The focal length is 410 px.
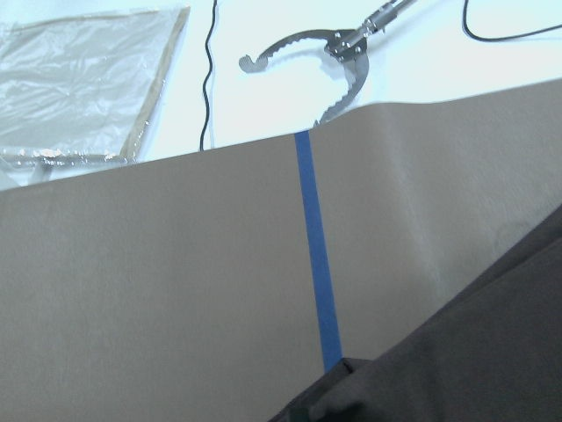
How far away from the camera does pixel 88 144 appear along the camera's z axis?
0.47 meters

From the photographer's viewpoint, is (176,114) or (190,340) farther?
(176,114)

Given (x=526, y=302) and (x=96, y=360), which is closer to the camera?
(x=526, y=302)

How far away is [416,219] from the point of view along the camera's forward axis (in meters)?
0.24

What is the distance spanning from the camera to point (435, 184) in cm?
24.7

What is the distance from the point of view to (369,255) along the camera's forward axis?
23.3cm

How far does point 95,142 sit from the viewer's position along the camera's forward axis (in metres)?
0.47

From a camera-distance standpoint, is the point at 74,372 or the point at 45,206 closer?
the point at 74,372

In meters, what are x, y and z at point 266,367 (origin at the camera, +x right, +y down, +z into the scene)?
(-0.008, 0.081, 0.214)

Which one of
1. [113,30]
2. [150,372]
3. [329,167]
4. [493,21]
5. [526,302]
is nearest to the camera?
[526,302]

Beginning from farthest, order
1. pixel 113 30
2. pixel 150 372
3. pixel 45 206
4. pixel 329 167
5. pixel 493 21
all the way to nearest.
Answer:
pixel 113 30 > pixel 493 21 > pixel 45 206 > pixel 329 167 > pixel 150 372

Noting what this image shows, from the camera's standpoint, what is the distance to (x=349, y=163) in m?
0.27

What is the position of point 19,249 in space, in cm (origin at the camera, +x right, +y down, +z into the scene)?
(-18.8, 2.6, 29.2)

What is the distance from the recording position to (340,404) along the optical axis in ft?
0.57

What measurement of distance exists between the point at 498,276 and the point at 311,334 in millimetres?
104

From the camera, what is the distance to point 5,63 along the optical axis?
24.25 inches

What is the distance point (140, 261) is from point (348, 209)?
0.14 m

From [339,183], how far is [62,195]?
0.685 ft

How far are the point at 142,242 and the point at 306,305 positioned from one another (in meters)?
0.12

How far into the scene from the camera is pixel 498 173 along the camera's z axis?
24.3 centimetres

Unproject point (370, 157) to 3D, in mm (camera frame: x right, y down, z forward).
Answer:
(58, -36, 266)

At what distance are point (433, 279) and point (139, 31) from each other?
0.54m

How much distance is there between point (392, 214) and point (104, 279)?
0.19m
